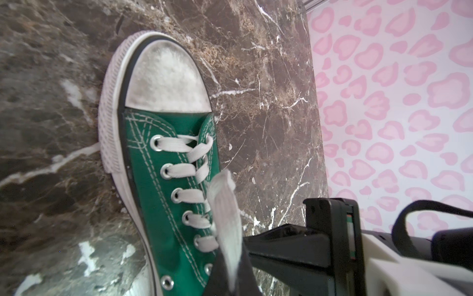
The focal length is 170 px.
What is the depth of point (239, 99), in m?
0.237
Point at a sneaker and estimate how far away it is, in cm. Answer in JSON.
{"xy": [160, 152], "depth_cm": 10.4}
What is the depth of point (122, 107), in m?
0.097
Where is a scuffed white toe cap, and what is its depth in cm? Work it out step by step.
Position in the image: (166, 87)
Opposite edges: (168, 112), (169, 41)
Size in the image = √((169 − 168)² + (112 − 41)²) = 71 px
Real size ≈ 4.7 cm
Distance from the camera = focal length × real size ÷ size in the image = 170 × 4.7 ÷ 71 = 11.3 cm
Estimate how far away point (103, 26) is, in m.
0.119
